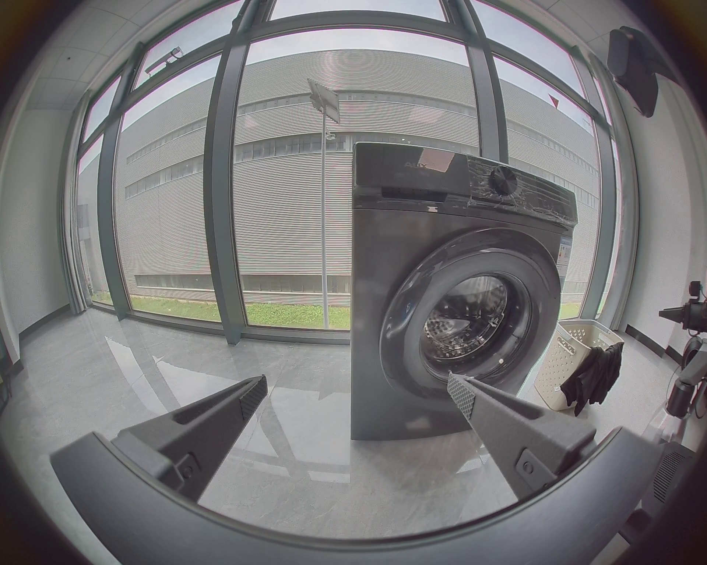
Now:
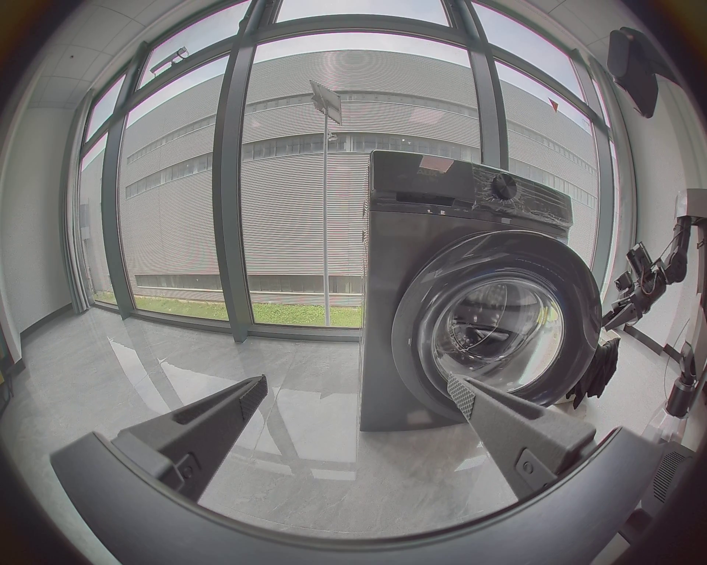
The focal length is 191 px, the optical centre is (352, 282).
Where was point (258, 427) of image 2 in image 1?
[250, 429]
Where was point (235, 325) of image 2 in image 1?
[227, 327]
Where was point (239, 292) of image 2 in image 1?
[231, 294]
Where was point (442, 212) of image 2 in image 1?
[436, 209]
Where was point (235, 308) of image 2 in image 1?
[228, 309]
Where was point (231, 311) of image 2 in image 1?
[223, 312]
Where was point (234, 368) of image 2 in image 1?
[227, 370]
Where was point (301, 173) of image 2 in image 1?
[293, 172]
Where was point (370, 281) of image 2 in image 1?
[354, 285]
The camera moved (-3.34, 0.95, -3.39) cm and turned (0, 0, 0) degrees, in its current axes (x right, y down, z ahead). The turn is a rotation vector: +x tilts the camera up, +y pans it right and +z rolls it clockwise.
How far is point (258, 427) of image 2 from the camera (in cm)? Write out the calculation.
In image 1: (250, 429)
Lens distortion: too large to triangulate
Estimated depth: about 56.7 cm
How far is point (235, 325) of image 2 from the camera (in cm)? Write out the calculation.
In image 1: (227, 327)
Lens distortion: too large to triangulate
Estimated depth: about 104.6 cm
